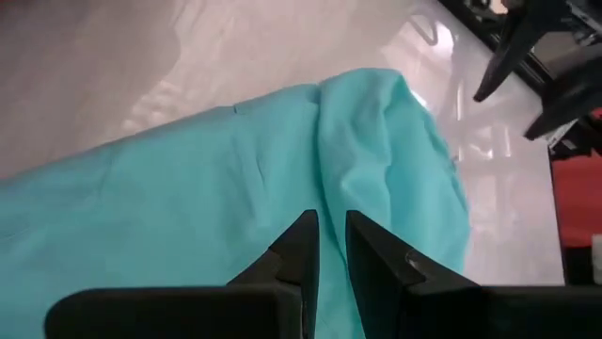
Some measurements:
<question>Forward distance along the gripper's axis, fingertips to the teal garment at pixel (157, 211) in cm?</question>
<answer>Roughly 7.1 cm</answer>
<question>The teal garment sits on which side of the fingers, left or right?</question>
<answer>Left</answer>
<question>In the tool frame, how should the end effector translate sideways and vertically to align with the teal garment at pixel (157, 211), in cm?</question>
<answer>Left by 10.1 cm, then down by 3.1 cm</answer>
